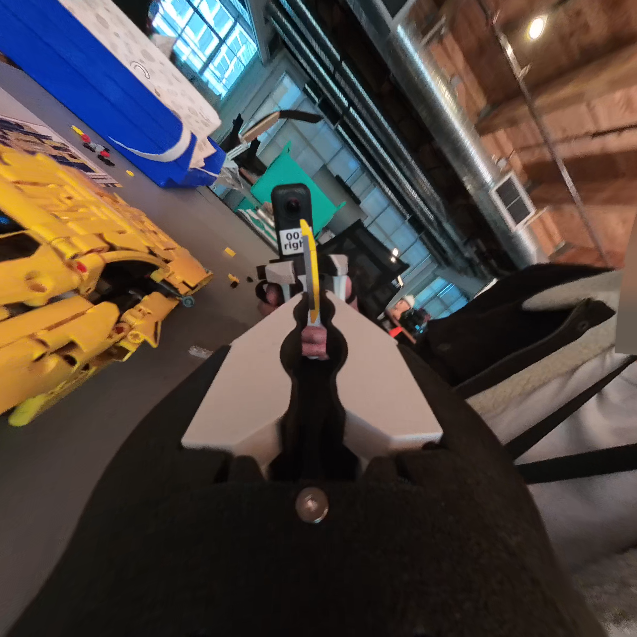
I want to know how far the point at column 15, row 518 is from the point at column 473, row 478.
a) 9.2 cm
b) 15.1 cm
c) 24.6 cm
b)

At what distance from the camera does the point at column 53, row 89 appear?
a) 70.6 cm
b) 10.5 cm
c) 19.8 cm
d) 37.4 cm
d)

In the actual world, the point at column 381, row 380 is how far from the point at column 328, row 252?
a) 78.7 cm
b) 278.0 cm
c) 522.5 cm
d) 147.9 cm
d)

